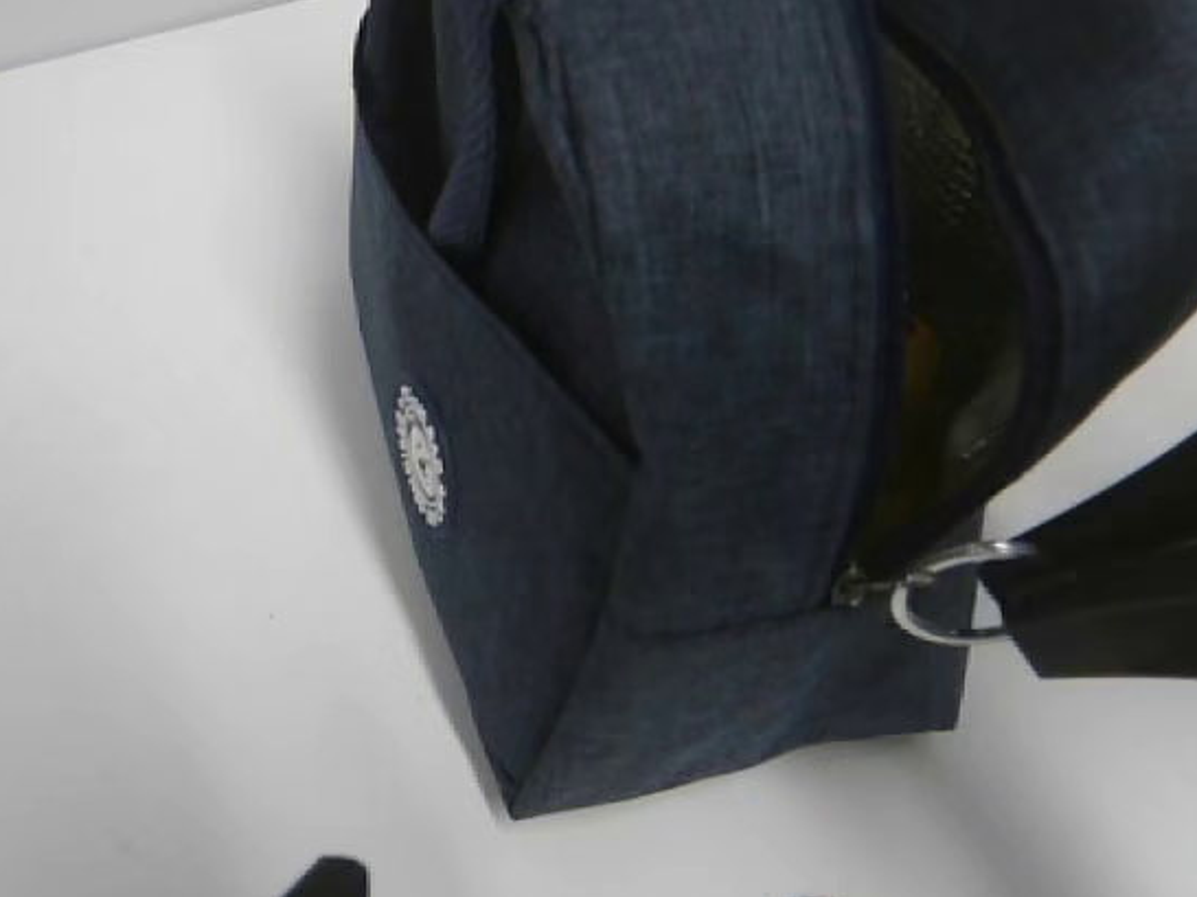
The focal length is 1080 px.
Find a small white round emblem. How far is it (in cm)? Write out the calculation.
Location: (422, 455)
Endpoints: (405, 386), (436, 527)
Size in pixels = √((436 − 405)² + (527 − 386)²) = 144 px
Actual size ≈ 3.5 cm
Distance from the camera = focal length × actual size / size in pixels = 1080 × 3.5 / 144 = 26.2 cm
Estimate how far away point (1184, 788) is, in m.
0.273
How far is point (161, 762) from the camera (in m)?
0.263
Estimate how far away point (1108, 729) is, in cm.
28.4
